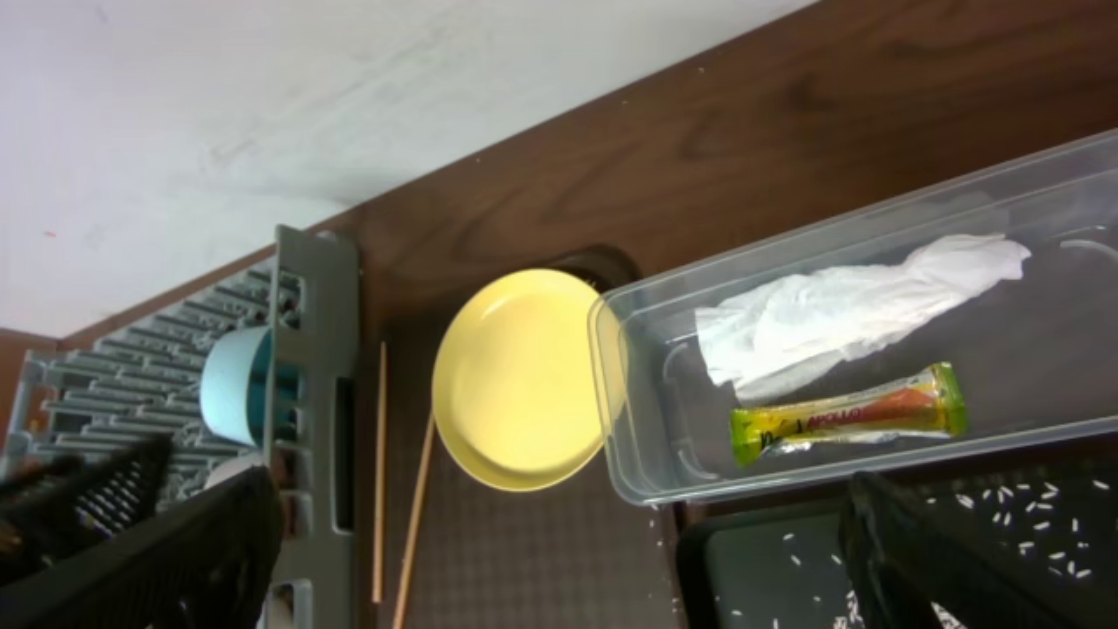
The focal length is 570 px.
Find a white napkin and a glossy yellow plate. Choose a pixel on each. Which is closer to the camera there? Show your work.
White napkin: pixel (816, 320), depth ~ 36.9 cm
Glossy yellow plate: pixel (514, 400), depth ~ 49.3 cm
Depths: 36.9 < 49.3
Closer to the camera: white napkin
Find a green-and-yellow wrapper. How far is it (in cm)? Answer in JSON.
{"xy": [910, 407], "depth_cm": 33.9}
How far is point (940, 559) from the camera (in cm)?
7.2
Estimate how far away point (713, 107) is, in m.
0.485
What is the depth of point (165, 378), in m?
0.712
